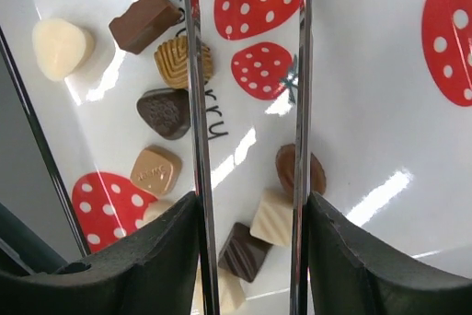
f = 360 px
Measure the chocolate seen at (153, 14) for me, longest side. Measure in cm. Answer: 3.7 centimetres
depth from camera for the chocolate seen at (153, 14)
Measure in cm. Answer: 19.3 centimetres
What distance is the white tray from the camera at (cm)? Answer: 19.9 centimetres
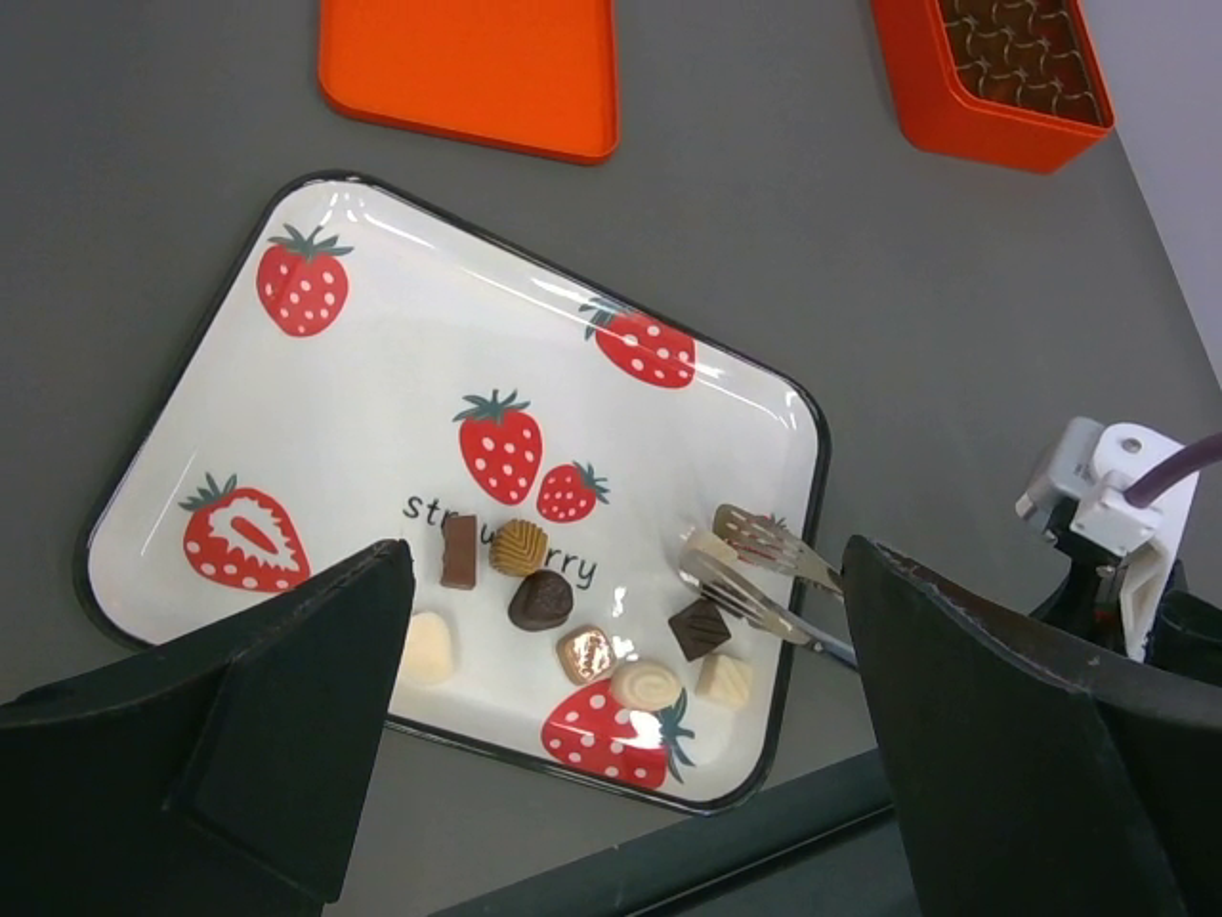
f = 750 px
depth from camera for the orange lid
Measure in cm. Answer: 47.8 centimetres
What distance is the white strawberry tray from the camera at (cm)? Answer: 39.5 centimetres
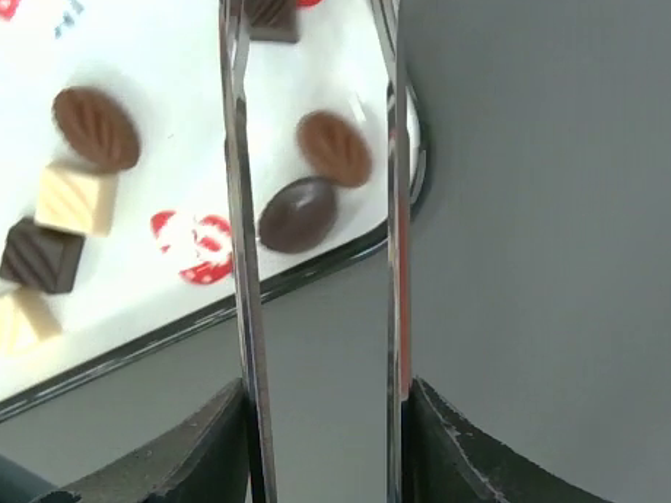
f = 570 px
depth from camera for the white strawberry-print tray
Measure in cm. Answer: 22.0 centimetres
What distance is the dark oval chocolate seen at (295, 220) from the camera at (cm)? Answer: 23.0 centimetres
